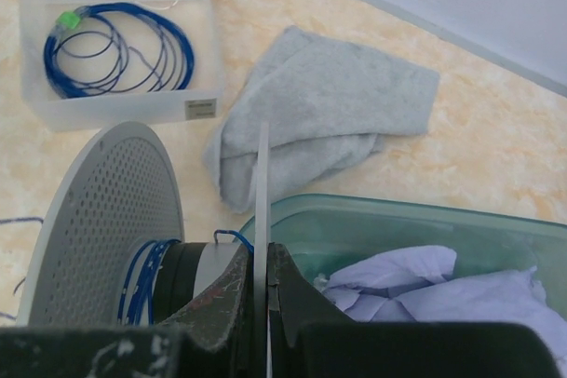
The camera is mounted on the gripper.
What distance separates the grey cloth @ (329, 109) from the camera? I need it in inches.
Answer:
~15.3 in
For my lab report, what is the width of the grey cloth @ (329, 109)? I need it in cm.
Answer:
~15.9 cm
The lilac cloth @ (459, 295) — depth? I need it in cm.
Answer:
~33.6 cm
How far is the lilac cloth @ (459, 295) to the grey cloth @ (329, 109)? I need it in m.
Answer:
~0.203 m
